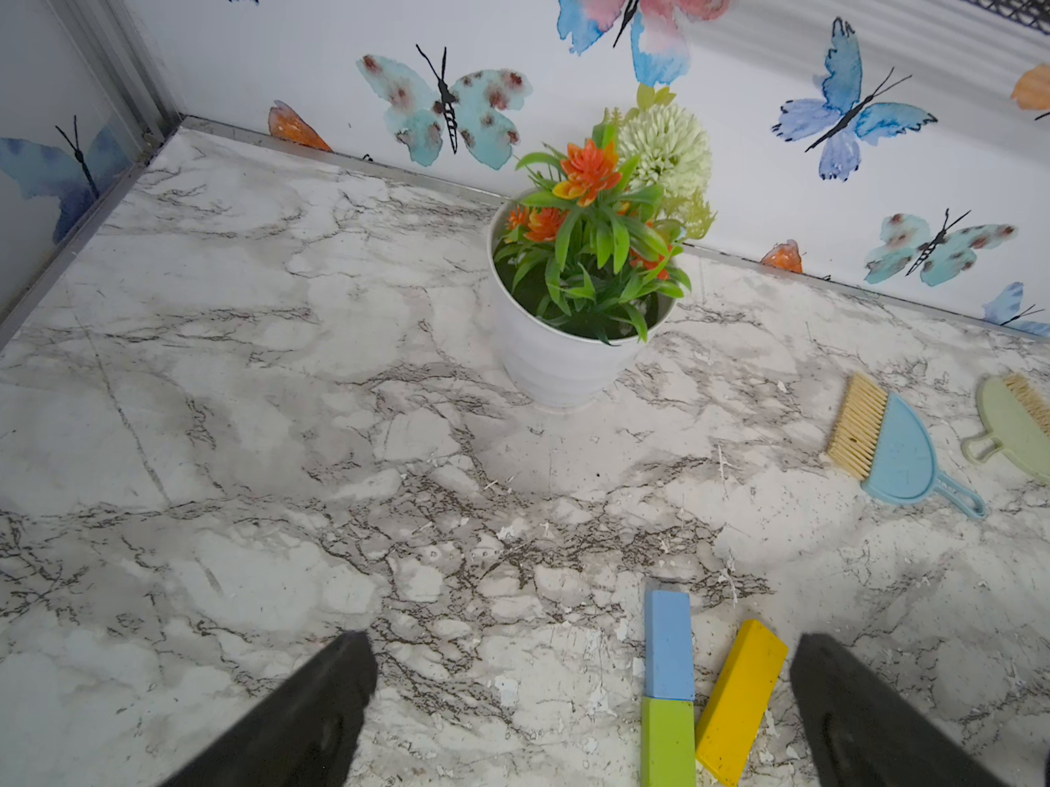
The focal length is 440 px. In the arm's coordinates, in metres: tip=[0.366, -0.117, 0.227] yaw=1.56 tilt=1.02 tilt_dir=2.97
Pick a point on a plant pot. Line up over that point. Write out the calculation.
Plant pot: pixel (558, 368)
Spot straight below the gripper: (492, 670)
Offset right in the picture ≈ 0.020 m
Offset up in the picture ≈ 0.158 m
Picture right, in the arm's axes = (cos(yaw), sin(yaw)) = (cos(1.56), sin(1.56)) = (0.011, 1.000)
Picture up, in the arm's axes = (-sin(yaw), cos(yaw)) = (-1.000, 0.011)
Move = offset right × picture right + offset up × picture up = 0.020 × (0.011, 1.000) + 0.158 × (-1.000, 0.011) = (-0.158, 0.022) m
Goal = tip + move = (0.366, -0.117) + (-0.158, 0.022) = (0.208, -0.095) m
Length of the move = √((-0.158)² + 0.022²) = 0.160 m
Lined up before moving (within 0.02 m)? 0.160 ≥ 0.02, so no
